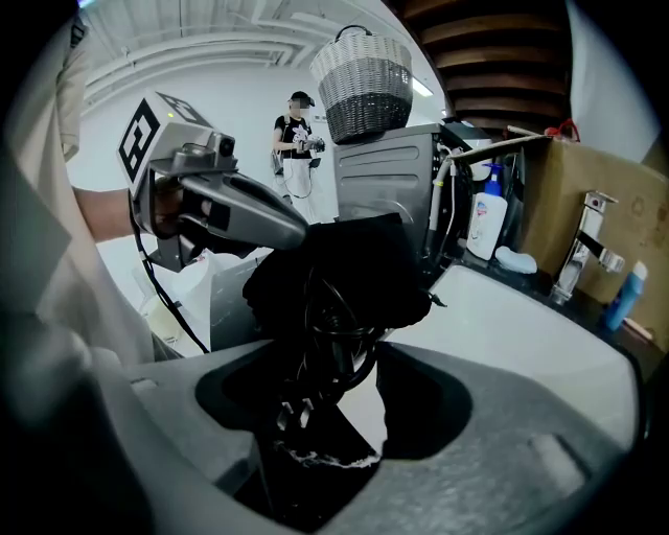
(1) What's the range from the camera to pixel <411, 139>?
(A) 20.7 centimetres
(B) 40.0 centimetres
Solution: (B) 40.0 centimetres
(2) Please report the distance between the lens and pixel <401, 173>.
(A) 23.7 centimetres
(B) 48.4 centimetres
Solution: (B) 48.4 centimetres
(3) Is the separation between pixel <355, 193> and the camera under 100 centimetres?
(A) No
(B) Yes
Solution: (B) Yes
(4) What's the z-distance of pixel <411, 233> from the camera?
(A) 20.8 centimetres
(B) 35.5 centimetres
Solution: (B) 35.5 centimetres
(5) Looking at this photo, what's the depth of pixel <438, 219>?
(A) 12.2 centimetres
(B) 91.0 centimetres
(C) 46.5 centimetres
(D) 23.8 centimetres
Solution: (C) 46.5 centimetres
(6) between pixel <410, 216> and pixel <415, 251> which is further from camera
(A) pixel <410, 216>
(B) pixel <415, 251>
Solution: (A) pixel <410, 216>
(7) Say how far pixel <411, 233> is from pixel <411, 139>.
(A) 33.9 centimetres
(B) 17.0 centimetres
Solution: (A) 33.9 centimetres
